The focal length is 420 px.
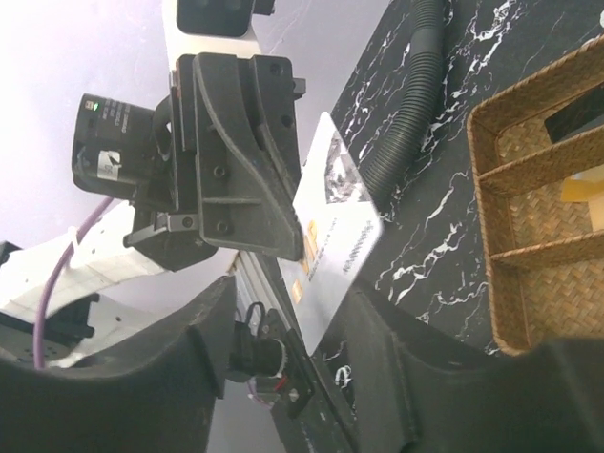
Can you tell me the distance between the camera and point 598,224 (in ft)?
1.191

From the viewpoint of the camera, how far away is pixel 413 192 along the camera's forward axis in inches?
22.18

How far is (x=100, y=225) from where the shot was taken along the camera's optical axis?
0.378 metres

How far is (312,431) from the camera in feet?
1.993

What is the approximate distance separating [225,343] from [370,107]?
2.050 ft

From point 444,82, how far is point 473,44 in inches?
2.24

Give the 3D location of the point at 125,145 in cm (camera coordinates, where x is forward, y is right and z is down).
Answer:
(27.4, -11.8, -5.4)

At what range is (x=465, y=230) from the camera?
1.575 ft

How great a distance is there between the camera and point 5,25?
592mm

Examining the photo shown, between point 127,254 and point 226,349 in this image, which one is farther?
point 127,254

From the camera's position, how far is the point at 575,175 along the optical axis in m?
0.391

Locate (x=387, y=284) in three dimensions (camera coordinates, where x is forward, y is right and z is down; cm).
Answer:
(55.9, 11.5, 7.8)

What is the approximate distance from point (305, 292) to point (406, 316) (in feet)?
0.229

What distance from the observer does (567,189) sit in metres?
0.395

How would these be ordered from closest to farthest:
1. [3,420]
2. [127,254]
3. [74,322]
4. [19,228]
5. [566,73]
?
1. [3,420]
2. [127,254]
3. [566,73]
4. [74,322]
5. [19,228]

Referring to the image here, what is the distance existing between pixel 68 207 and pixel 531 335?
2.468ft

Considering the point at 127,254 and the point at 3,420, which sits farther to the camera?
the point at 127,254

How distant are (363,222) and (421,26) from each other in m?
0.544

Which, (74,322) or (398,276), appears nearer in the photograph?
(74,322)

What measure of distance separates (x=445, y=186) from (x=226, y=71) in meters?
0.379

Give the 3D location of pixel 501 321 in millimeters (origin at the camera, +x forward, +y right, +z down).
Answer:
(362, 174, 83)

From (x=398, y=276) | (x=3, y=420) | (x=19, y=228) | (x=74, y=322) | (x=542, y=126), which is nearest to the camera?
(x=3, y=420)

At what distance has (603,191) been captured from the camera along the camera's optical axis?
1.205ft
